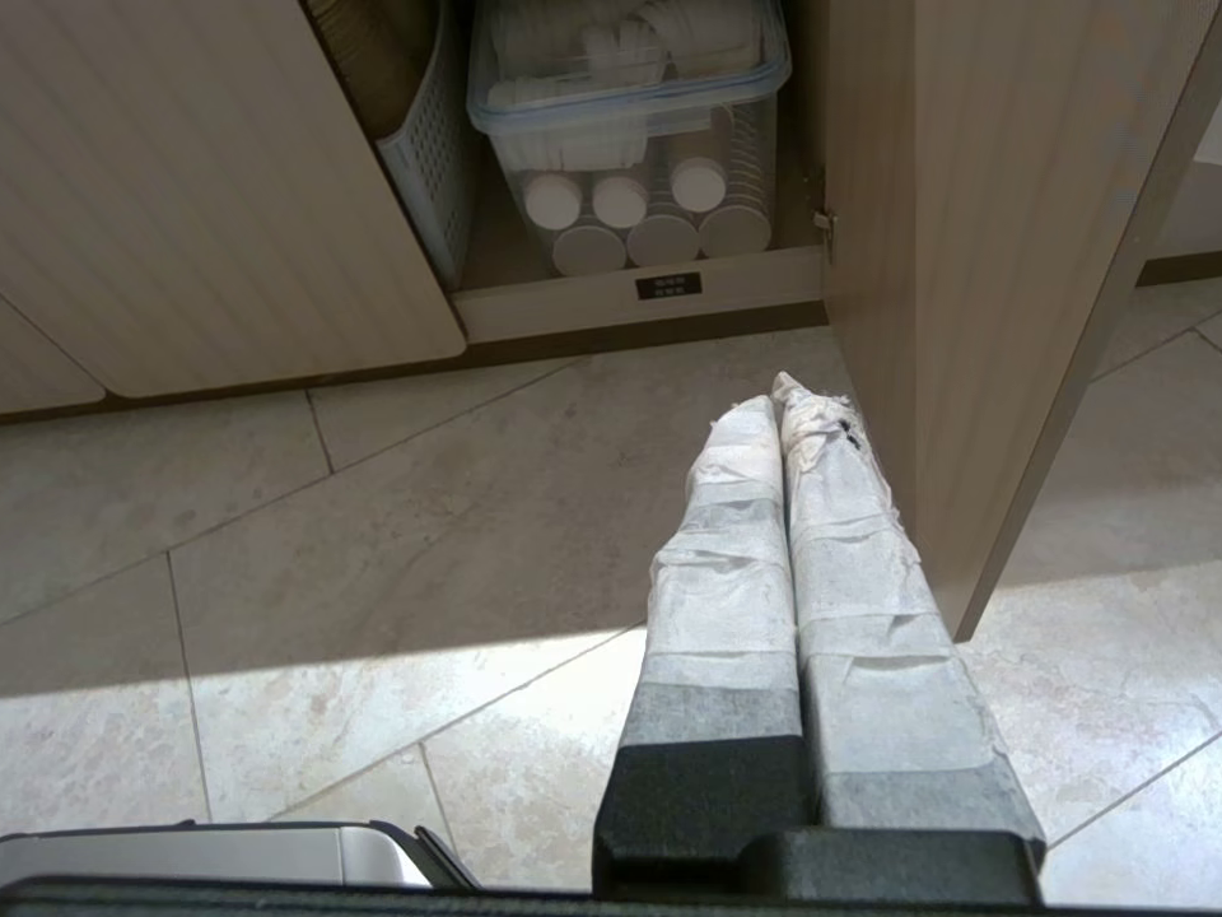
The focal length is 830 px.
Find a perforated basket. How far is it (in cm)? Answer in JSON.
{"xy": [429, 150], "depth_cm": 83.4}
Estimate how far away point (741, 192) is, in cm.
83.8
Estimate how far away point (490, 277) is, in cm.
91.3
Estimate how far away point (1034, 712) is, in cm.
69.4
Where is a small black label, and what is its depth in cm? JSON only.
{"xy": [677, 284], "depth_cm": 88.4}
